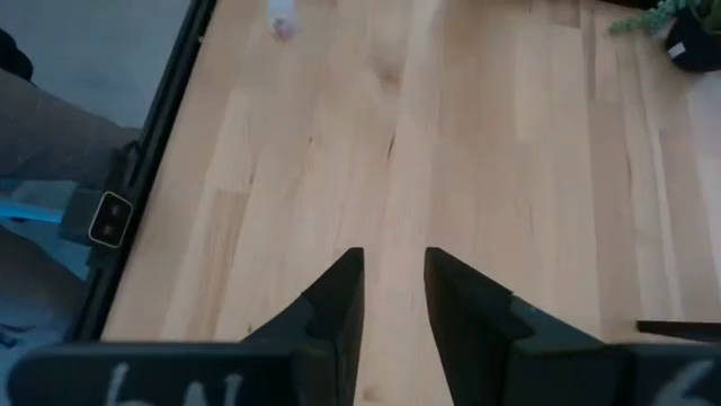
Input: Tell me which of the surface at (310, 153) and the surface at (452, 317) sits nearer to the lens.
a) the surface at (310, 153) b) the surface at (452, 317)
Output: b
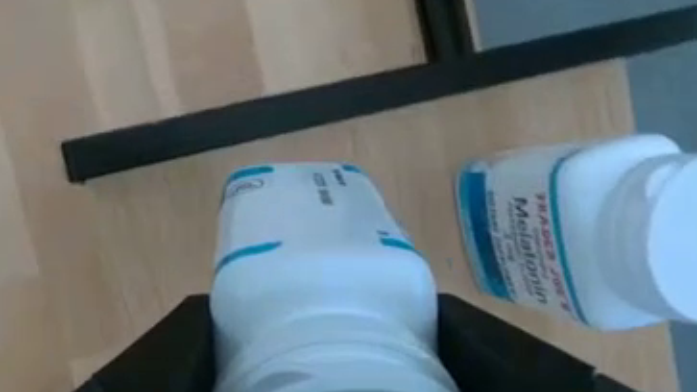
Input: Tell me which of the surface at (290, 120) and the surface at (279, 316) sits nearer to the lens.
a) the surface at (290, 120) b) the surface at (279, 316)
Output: b
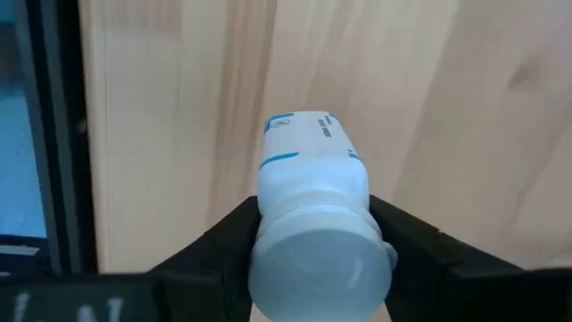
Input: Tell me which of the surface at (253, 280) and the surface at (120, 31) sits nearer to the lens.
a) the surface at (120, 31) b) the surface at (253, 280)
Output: b
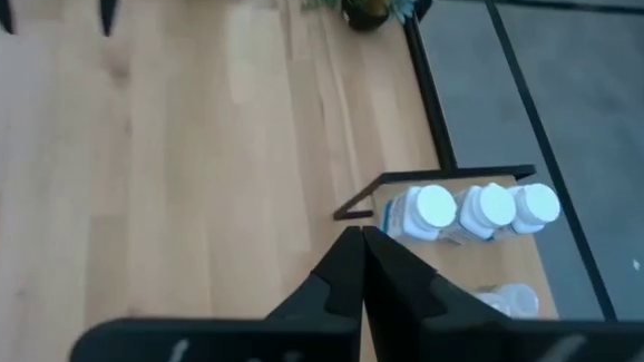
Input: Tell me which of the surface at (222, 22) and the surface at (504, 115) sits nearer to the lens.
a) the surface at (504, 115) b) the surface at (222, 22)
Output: b
